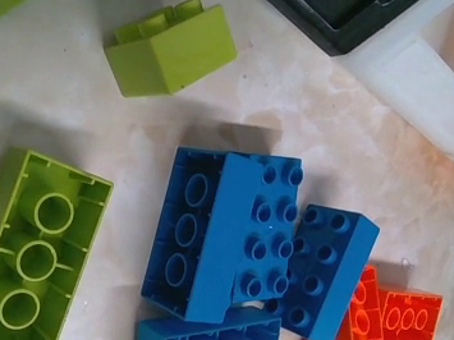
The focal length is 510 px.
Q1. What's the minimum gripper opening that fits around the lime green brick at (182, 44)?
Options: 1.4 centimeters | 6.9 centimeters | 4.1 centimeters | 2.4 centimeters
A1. 2.4 centimeters

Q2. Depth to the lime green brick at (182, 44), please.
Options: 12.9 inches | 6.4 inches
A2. 6.4 inches

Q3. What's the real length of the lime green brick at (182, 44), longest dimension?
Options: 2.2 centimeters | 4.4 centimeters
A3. 4.4 centimeters

